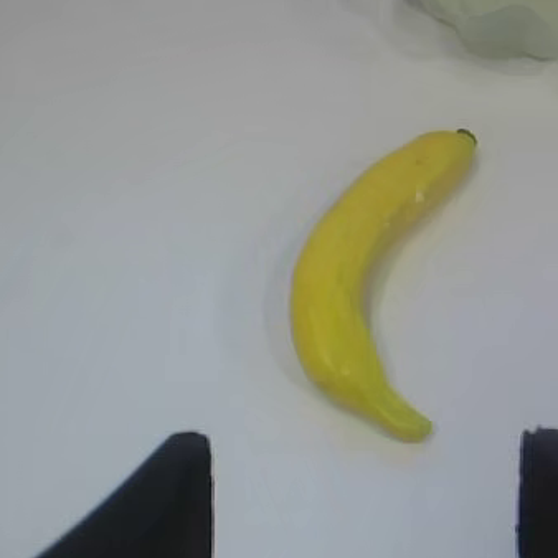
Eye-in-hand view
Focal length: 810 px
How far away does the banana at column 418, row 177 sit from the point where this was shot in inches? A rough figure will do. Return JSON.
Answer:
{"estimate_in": 17}
